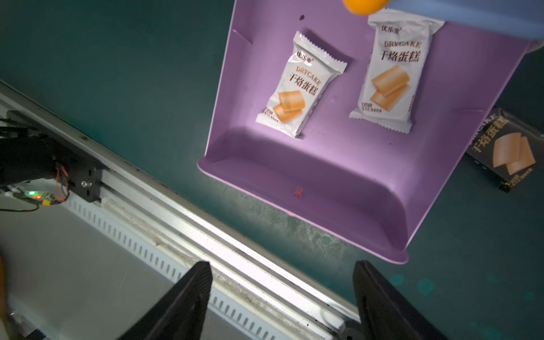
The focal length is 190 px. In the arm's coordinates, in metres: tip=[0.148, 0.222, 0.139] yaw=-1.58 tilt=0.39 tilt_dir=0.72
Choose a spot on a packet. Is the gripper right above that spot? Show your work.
Packet: at (310, 70)
Spot straight below the gripper: (301, 218)
Error right in the picture ≈ -0.001 m
Error up in the picture ≈ 0.121 m
Picture right, in the arm's axes = (cos(yaw), sin(yaw)) = (cos(-1.58), sin(-1.58)) = (-0.009, -1.000)
Picture up, in the arm's axes = (-sin(yaw), cos(yaw)) = (1.000, -0.009)
Move = error right × picture right + error up × picture up = -0.001 × (-0.009, -1.000) + 0.121 × (1.000, -0.009) = (0.121, 0.000) m
Goal = tip + move = (0.148, 0.222) + (0.121, 0.000) = (0.269, 0.222) m
Length of the move = √(0.121² + 0.000²) = 0.121 m
Lined up (within 0.02 m)? 0.121 ≥ 0.02, so no
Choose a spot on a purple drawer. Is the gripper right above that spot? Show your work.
Purple drawer: at (371, 175)
Spot straight below the gripper: (301, 218)
Error right in the picture ≈ 0.064 m
Error up in the picture ≈ 0.027 m
Picture right, in the arm's axes = (cos(yaw), sin(yaw)) = (cos(-1.58), sin(-1.58)) = (-0.009, -1.000)
Picture up, in the arm's axes = (-sin(yaw), cos(yaw)) = (1.000, -0.009)
Move = error right × picture right + error up × picture up = 0.064 × (-0.009, -1.000) + 0.027 × (1.000, -0.009) = (0.026, -0.064) m
Goal = tip + move = (0.148, 0.222) + (0.026, -0.064) = (0.174, 0.158) m
Length of the move = √(0.026² + (-0.064)²) = 0.069 m
Lined up (within 0.02 m)? 0.069 ≥ 0.02, so no
